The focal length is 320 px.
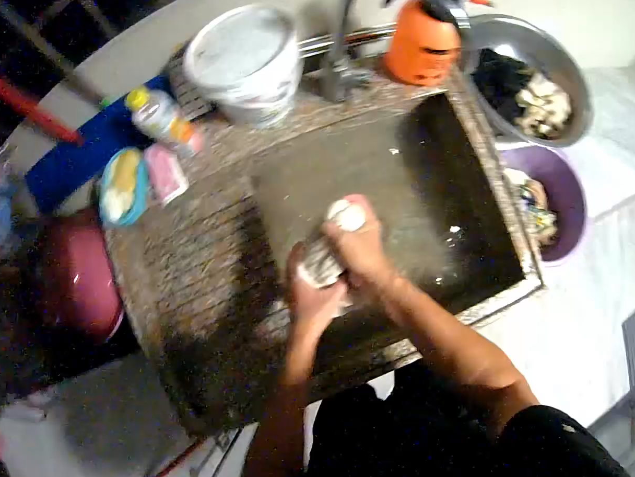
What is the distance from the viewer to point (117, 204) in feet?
1.822

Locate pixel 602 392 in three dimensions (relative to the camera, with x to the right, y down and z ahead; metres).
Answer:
(1.668, 0.912, 1.187)

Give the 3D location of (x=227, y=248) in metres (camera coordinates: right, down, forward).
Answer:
(-0.191, 0.018, 0.659)

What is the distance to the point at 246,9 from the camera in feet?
1.397

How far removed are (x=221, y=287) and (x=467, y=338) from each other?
0.480 metres

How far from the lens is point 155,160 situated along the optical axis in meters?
0.566

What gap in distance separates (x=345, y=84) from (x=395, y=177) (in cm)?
28.4

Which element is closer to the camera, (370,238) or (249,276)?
(370,238)

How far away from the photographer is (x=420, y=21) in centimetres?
42.6

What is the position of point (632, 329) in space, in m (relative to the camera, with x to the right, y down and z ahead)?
(1.908, 0.532, 1.204)

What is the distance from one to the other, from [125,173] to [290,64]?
382 mm

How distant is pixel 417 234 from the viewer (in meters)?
0.740

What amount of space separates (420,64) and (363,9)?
0.257m

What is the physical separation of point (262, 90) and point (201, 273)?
1.259 feet

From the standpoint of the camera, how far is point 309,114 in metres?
0.591

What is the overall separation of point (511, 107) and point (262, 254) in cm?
70.7

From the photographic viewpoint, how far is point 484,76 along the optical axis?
67.9 centimetres

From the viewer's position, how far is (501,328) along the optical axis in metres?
1.277

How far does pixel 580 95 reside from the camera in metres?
0.632
